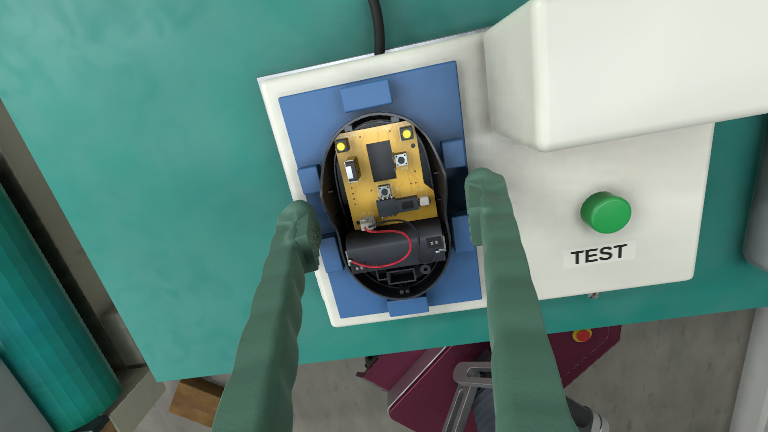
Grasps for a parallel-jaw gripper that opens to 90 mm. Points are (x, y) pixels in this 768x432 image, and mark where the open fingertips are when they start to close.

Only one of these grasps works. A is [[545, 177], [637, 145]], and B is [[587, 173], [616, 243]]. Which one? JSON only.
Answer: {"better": "B", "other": "misses"}

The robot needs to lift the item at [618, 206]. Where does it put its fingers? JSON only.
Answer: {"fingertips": [[576, 241], [629, 175]]}

